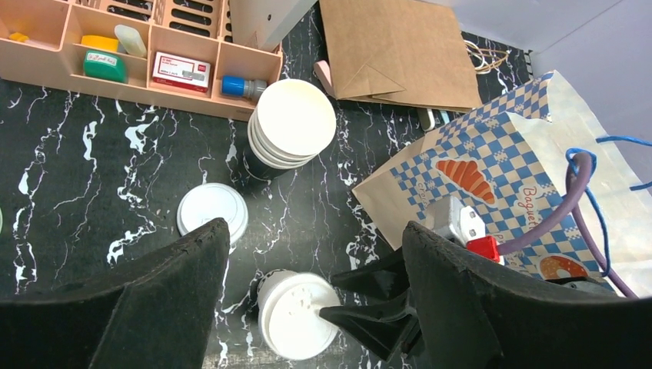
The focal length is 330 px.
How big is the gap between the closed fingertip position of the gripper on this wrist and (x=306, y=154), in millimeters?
208

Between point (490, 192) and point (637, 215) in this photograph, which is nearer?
point (490, 192)

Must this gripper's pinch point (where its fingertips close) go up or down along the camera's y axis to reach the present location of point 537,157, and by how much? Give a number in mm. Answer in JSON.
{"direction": "up", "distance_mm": 46}

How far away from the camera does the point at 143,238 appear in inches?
16.31

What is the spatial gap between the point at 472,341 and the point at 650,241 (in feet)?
1.541

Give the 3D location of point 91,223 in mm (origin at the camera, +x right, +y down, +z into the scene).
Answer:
(-276, 43, 397)

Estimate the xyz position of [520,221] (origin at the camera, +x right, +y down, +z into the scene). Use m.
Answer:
(0.212, 0.035, 0.349)

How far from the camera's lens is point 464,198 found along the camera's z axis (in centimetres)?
38.8

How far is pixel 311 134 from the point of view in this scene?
0.359 m

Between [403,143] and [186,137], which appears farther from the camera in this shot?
[403,143]

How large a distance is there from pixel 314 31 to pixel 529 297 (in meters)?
0.618

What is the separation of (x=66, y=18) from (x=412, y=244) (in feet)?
1.418

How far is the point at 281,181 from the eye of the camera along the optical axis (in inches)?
19.84

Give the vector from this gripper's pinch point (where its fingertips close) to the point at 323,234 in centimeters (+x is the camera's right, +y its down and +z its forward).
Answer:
(0.7, 5.4, 35.9)

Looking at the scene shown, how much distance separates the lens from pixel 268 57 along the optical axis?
45.0 centimetres

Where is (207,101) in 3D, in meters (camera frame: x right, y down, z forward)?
(-0.151, -0.117, 0.447)

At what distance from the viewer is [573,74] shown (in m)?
0.783

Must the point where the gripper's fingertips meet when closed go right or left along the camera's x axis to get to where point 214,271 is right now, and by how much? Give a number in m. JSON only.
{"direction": "left", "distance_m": 0.038}

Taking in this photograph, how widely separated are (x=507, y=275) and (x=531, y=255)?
33.6cm

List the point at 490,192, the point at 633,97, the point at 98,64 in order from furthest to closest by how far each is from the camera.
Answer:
the point at 633,97, the point at 98,64, the point at 490,192

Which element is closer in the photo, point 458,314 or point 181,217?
point 458,314

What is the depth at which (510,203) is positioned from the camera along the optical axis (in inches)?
13.76

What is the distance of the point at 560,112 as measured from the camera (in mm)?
360

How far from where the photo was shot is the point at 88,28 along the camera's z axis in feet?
1.280

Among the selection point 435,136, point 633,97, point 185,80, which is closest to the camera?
point 185,80

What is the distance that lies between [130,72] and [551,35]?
3.039 feet

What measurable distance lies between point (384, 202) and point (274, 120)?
0.230m
